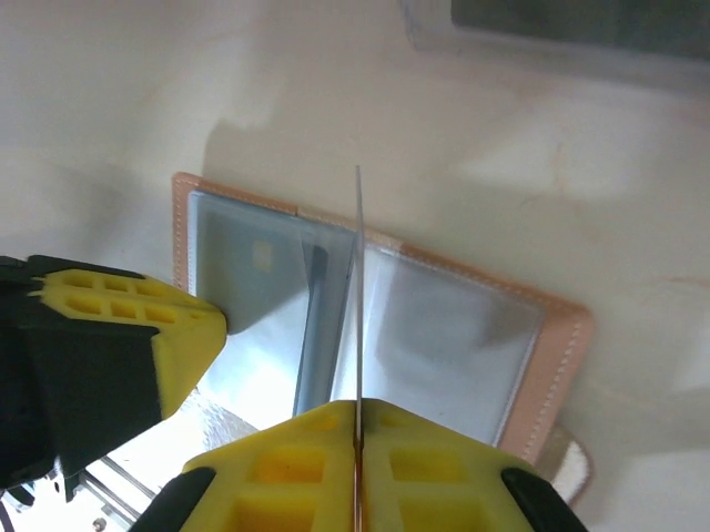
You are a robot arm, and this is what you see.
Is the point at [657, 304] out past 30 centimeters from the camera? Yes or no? No.
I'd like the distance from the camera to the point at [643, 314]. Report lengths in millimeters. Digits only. 116
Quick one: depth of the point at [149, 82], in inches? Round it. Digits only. 7
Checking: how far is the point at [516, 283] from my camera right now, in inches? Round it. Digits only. 5
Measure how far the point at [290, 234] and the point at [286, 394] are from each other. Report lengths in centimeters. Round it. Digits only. 7
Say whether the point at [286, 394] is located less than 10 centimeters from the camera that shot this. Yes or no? No.
